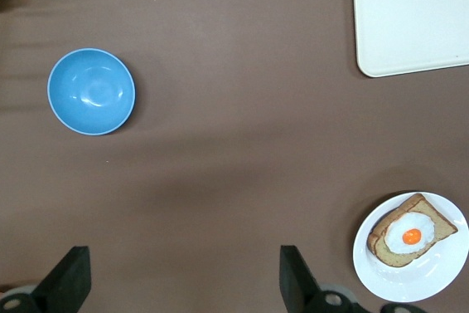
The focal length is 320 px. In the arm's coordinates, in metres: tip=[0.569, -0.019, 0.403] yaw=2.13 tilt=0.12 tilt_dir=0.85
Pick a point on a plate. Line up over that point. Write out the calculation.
Plate: pixel (90, 85)
Spot straight below the gripper: (192, 119)
Offset right in the picture ≈ -0.169 m
Offset up in the picture ≈ 0.066 m
Picture right, in the arm's axes = (cos(yaw), sin(yaw)) = (cos(2.13), sin(2.13)) = (-0.531, 0.848)
Picture up, in the arm's axes = (-sin(yaw), cos(yaw)) = (-0.848, -0.531)
Move = offset right × picture right + offset up × picture up = -0.169 × (-0.531, 0.848) + 0.066 × (-0.848, -0.531) = (0.034, -0.178) m
New position = tip + move = (0.569, -0.019) + (0.034, -0.178) = (0.603, -0.197) m
Length of the move = √(0.034² + (-0.178)²) = 0.181 m
Lined up before moving (within 0.02 m)? 0.181 ≥ 0.02, so no
